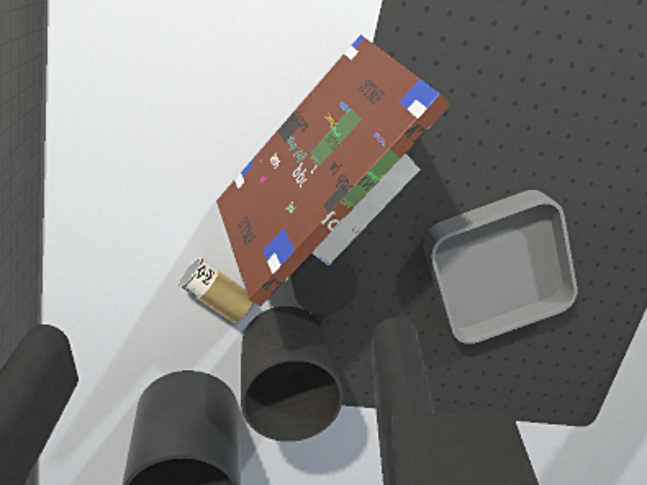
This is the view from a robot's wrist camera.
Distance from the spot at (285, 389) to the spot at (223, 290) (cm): 10.5
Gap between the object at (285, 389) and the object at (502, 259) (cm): 9.5
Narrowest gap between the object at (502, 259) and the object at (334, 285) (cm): 5.7
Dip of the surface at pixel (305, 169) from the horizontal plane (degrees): 78
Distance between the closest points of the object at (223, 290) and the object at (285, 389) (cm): 1.5
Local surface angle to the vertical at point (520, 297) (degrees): 89
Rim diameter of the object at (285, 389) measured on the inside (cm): 6.7
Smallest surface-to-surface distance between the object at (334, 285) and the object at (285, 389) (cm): 0.9
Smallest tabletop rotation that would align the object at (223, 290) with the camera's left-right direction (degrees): 42
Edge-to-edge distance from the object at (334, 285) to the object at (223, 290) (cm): 3.0
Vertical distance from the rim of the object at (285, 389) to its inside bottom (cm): 7.3
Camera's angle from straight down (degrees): 25
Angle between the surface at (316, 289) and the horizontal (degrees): 0
